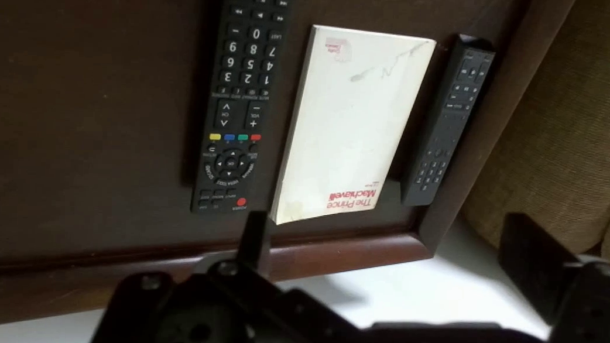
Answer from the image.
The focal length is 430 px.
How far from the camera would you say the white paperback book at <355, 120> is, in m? Approx. 0.386 metres.
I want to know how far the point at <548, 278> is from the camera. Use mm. Approx. 129 millimetres.
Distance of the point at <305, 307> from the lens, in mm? Approx. 92 millimetres.
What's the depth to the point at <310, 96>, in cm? Approx. 35.2 centimetres.
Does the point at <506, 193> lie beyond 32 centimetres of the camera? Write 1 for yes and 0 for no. 1
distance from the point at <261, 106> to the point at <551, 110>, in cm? Approx. 45.1 centimetres.
